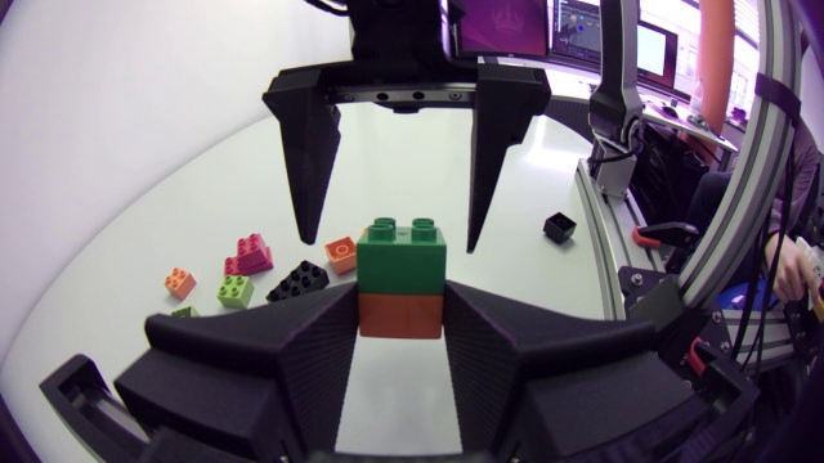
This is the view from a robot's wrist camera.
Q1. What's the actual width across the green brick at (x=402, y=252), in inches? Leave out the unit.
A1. 1.3

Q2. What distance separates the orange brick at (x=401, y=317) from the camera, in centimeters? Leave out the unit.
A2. 10.6

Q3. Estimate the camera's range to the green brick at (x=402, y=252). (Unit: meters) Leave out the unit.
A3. 0.103

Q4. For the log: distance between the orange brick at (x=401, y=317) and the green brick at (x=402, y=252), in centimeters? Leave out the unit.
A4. 2.6

